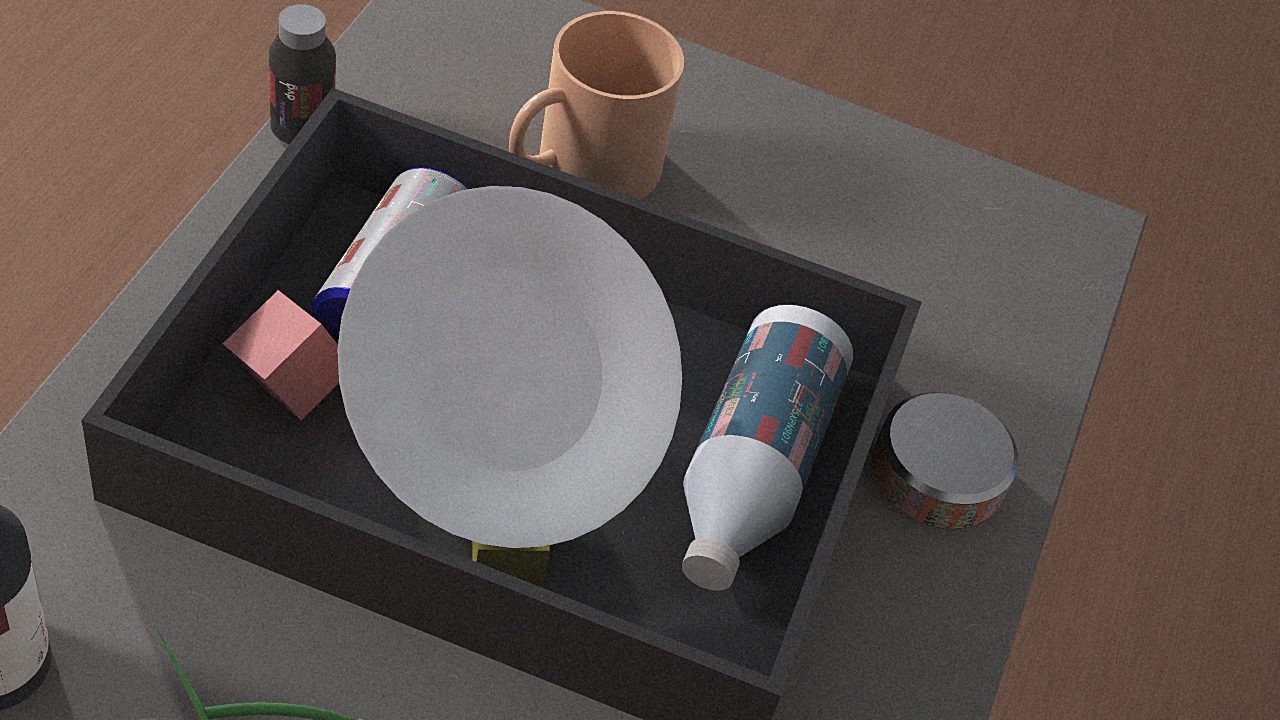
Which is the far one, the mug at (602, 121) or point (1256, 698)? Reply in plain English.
Ranking the mug at (602, 121) and point (1256, 698) by depth, the farther comes out as point (1256, 698).
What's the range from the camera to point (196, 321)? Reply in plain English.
Relative to the camera, point (196, 321) sits at a depth of 1052 mm.
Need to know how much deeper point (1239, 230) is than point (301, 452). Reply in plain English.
Behind point (301, 452), at a greater camera distance, sits point (1239, 230), by 1477 mm.
